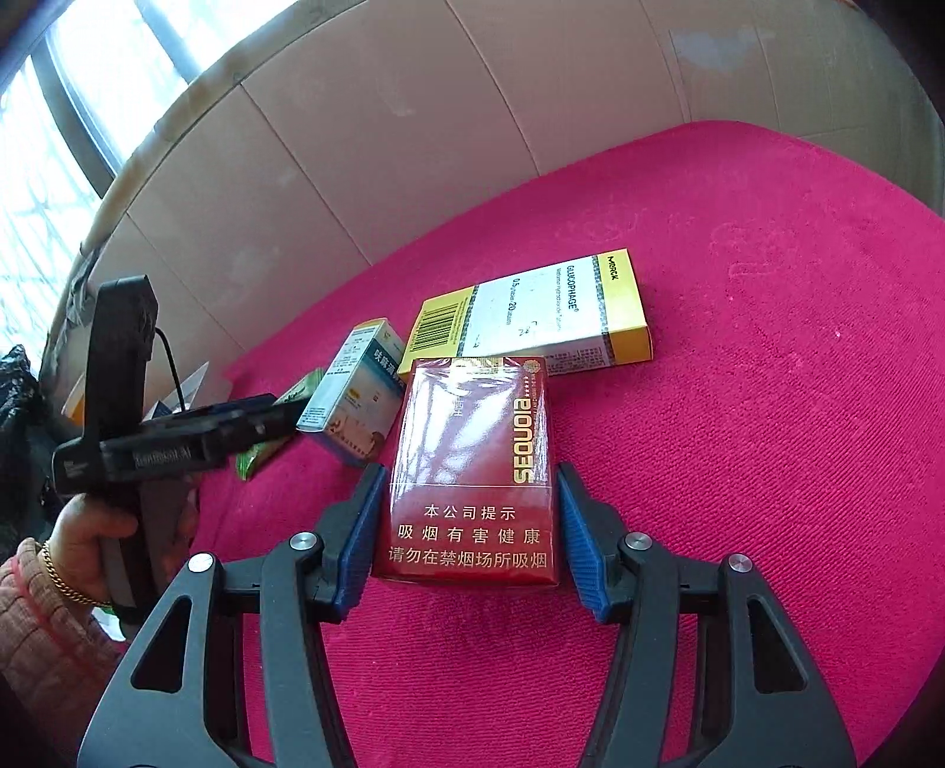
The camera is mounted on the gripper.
In terms of the image's left and right, which way does the pink cloth @ (782,430) go to reach the green snack packet?
A. right B. left
Answer: B
Does moving the red pack to where the small box @ (352,409) is mean moving it farther from the camera or closer to the camera?
A. farther B. closer
Answer: A
Moving the pink cloth @ (782,430) toward the red pack: is that a move to the left or to the right in this view?
A. left B. right
Answer: A
Based on the image, is the red pack less than 7cm across?
A. Yes B. No
Answer: A
Horizontal position check: is the small box @ (352,409) right or left of the pink cloth @ (782,430) in the image?
A. left B. right
Answer: A
compared to the green snack packet, is the red pack closer to or farther from the camera?
A. closer B. farther
Answer: A
